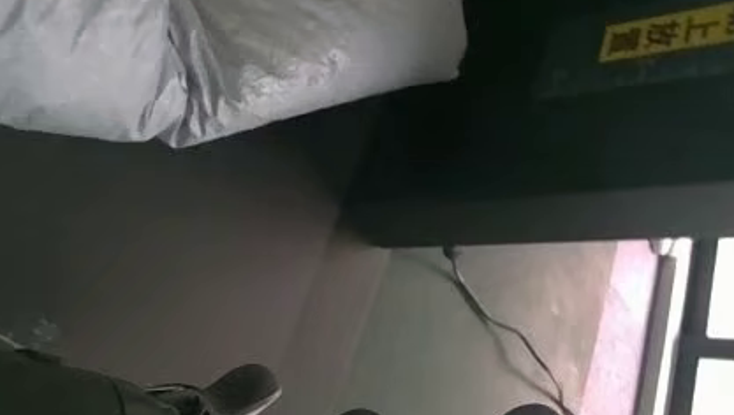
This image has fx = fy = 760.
depth from camera for the spot at pixel column 488, row 189
I need it in cm. No need to be exact.

30

how far apart the spot at pixel column 294, row 131 and the spot at pixel column 488, row 189
I need it in cm. No need to be exact.

9

Estimate depth: the spot at pixel column 294, row 131. I need it in cm. No need to be exact.

32

From the camera's viewpoint, is the spot at pixel column 506, row 264 closer in than the spot at pixel column 196, row 208? Write 1 for yes and 0 for no.

0

How far into the scene is the spot at pixel column 465, row 185, counting from the camera, in cm? No need to be exact.

31

What distance separates the spot at pixel column 363, row 187 from the camera, in cm? No need to be exact.

35

